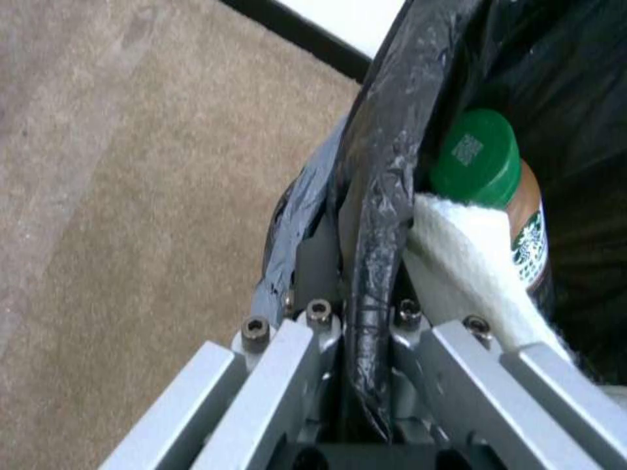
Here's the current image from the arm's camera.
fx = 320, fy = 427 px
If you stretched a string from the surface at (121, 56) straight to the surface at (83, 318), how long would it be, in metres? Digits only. 0.328
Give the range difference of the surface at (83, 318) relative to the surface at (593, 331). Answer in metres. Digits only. 0.180
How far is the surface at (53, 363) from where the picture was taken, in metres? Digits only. 0.360
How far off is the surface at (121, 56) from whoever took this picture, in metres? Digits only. 0.521
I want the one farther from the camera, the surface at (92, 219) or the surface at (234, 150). surface at (234, 150)
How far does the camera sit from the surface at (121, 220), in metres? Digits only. 0.435
